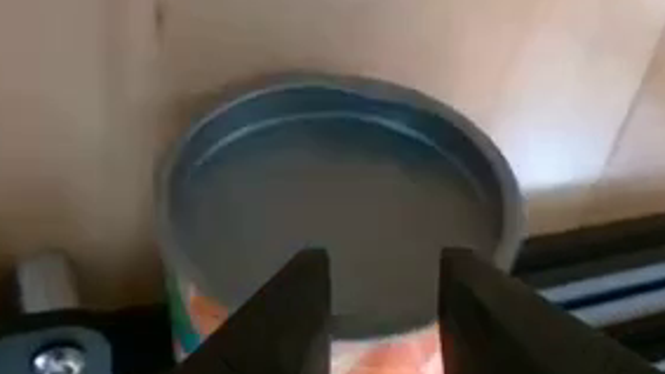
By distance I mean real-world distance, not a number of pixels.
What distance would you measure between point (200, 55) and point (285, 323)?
0.359ft

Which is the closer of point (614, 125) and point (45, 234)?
point (45, 234)

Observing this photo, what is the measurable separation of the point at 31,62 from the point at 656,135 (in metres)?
0.210

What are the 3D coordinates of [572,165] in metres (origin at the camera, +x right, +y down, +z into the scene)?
(0.081, -0.007, 0.260)

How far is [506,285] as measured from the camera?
0.094m

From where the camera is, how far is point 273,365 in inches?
2.80

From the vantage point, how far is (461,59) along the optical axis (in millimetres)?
212

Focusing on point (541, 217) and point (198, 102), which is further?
point (541, 217)

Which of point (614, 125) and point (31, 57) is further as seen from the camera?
point (614, 125)

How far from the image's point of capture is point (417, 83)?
0.210m

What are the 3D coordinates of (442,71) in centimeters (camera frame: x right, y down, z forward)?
(3.0, -3.2, 21.1)

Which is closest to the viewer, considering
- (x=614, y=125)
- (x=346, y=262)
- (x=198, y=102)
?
(x=346, y=262)

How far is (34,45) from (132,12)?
0.022 meters

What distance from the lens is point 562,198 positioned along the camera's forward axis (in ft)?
0.876

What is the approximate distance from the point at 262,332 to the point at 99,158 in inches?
4.58

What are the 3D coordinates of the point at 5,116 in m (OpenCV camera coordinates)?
(-0.072, -0.016, 0.165)

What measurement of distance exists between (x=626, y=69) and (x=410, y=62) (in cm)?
8.4

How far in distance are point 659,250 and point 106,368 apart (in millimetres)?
190

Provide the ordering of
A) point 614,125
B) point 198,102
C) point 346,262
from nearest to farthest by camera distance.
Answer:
point 346,262 < point 198,102 < point 614,125

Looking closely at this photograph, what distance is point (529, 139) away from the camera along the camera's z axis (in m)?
0.244

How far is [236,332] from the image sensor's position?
78 millimetres

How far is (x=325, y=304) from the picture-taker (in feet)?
0.287

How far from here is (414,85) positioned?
0.688ft
